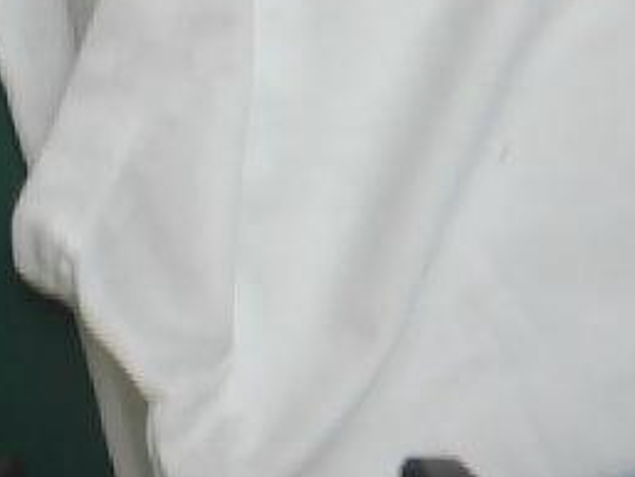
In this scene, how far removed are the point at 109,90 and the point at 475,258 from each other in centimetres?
11.9

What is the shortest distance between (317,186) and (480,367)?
71mm

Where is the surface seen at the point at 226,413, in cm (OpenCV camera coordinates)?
(-2.5, 4.8, 33.2)

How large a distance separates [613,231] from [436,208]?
0.056m

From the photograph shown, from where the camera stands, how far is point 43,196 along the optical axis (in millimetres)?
344

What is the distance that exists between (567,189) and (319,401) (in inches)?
4.03

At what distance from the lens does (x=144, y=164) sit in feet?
1.149

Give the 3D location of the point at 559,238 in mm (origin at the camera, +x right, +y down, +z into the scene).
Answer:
(72, 0, 375)

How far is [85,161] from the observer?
348mm

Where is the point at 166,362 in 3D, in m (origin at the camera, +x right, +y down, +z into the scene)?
(-0.041, 0.034, 0.328)

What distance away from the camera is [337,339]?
35.1 cm

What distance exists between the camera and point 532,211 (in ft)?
1.233

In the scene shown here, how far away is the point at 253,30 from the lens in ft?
1.204

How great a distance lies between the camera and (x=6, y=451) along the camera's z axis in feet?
1.122

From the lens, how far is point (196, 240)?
34.5 centimetres

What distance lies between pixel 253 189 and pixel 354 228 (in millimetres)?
32

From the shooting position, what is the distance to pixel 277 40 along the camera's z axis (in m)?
0.374

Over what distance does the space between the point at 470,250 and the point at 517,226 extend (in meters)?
0.017
